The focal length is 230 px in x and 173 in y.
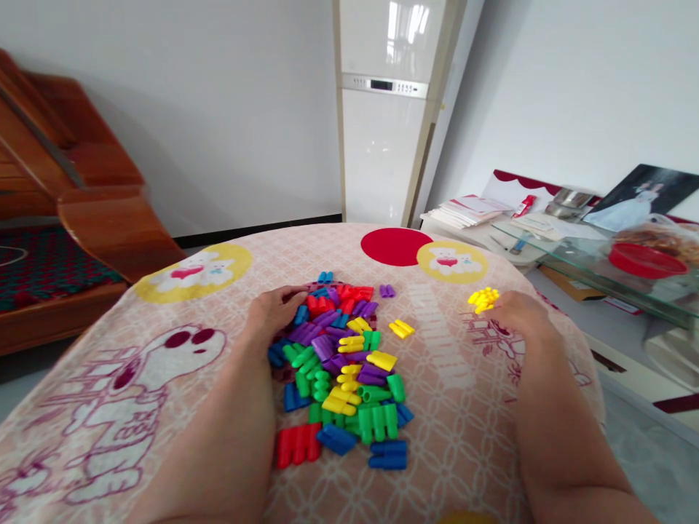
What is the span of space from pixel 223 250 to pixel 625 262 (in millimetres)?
1073

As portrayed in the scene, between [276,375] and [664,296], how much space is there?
3.373ft

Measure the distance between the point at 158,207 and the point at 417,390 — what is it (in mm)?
1445

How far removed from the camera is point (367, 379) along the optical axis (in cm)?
30.5

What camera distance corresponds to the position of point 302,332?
1.244 feet

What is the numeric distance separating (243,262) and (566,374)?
0.632 meters

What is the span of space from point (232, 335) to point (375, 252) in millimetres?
370

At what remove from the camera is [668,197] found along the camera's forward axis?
0.557 metres

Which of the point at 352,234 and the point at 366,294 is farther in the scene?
the point at 352,234

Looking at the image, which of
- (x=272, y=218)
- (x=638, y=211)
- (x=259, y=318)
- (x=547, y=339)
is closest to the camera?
(x=547, y=339)

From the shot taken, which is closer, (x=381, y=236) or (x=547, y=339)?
(x=547, y=339)

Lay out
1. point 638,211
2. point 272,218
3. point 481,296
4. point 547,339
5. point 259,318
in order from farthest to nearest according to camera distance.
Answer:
point 272,218 → point 638,211 → point 481,296 → point 259,318 → point 547,339

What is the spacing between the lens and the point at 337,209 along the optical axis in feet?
5.056

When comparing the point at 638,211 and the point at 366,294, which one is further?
the point at 638,211

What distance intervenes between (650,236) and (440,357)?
846mm

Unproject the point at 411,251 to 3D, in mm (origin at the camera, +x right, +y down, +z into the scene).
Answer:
(172, -40, 615)

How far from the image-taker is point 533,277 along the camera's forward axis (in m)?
0.950

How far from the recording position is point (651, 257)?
0.460 meters

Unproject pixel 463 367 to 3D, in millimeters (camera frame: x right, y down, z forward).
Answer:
(178, 223, 324)

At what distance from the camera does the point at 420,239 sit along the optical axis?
0.675 meters

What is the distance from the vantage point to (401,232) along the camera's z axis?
712mm

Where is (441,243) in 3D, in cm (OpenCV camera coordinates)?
(27.7, -7.5, 64.7)

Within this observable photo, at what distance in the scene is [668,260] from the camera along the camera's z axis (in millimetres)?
435
